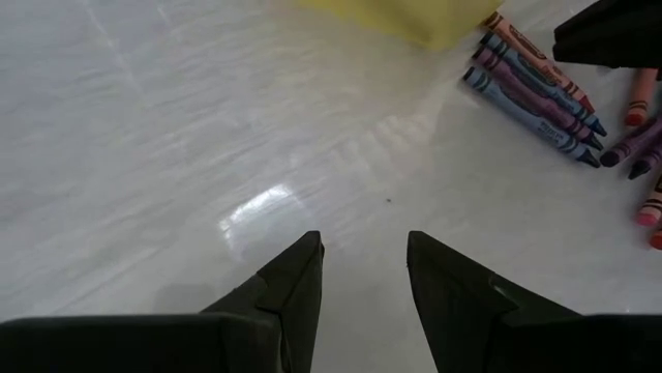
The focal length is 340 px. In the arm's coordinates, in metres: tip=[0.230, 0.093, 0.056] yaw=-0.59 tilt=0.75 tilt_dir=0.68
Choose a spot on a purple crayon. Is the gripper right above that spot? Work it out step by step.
Purple crayon: pixel (507, 74)
Where the gripper would land: (327, 267)
Gap right in the image ≈ 0.097 m
Gap up in the image ≈ 0.108 m
Image right, in the arm's axes = (cos(yaw), sin(yaw)) = (cos(-0.59), sin(-0.59)) = (0.831, -0.556)
Image up, in the arm's axes = (-sin(yaw), cos(yaw)) = (0.556, 0.831)
Move = gap right * image right + gap up * image up = 0.097 * (0.831, -0.556) + 0.108 * (0.556, 0.831) = (0.141, 0.036) m
New position = tip + move = (0.230, 0.093) + (0.141, 0.036) = (0.371, 0.129) m
Length of the move = sqrt(0.141^2 + 0.036^2) = 0.146 m
Lined up (within 0.02 m)? 0.146 >= 0.02, so no
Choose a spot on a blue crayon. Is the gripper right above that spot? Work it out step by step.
Blue crayon: pixel (477, 78)
Where the gripper would land: (327, 267)
Gap right in the image ≈ 0.079 m
Gap up in the image ≈ 0.105 m
Image right, in the arm's axes = (cos(yaw), sin(yaw)) = (cos(-0.59), sin(-0.59)) = (0.831, -0.556)
Image up, in the arm's axes = (-sin(yaw), cos(yaw)) = (0.556, 0.831)
Move = gap right * image right + gap up * image up = 0.079 * (0.831, -0.556) + 0.105 * (0.556, 0.831) = (0.124, 0.043) m
New position = tip + move = (0.230, 0.093) + (0.124, 0.043) = (0.354, 0.136) m
Length of the move = sqrt(0.124^2 + 0.043^2) = 0.131 m
Lined up (within 0.02 m)? 0.131 >= 0.02, so no
